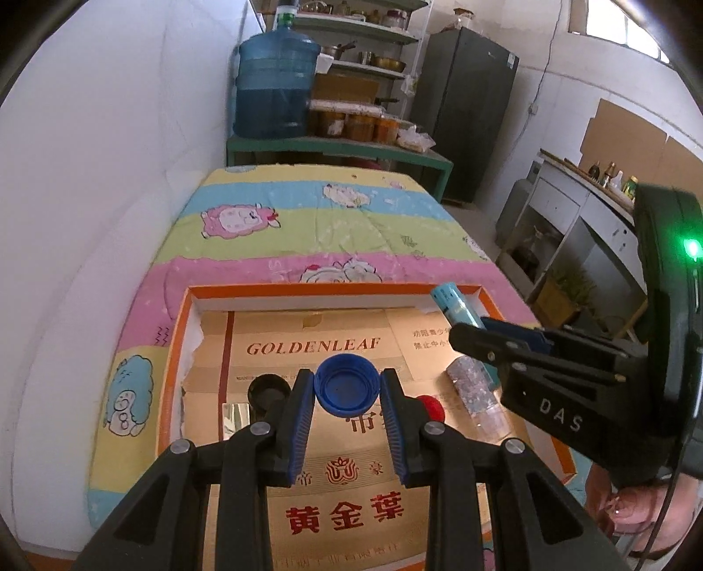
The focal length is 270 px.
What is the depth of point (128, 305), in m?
0.218
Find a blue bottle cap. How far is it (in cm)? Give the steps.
Pixel: (347, 386)
Edges: (346, 353), (346, 417)
Size in pixels = 417 - 353 = 64 px
Actual size: about 2.9 cm
Distance = focal length * actual size / size in pixels = 270 * 2.9 / 64 = 12.2 cm
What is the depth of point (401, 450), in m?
0.069
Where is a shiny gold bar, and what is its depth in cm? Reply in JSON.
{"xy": [236, 419], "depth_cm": 14.6}
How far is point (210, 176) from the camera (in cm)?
47.7
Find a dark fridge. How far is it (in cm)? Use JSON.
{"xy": [470, 106], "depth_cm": 137.7}
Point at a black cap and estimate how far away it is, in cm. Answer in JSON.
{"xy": [268, 390], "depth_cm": 17.1}
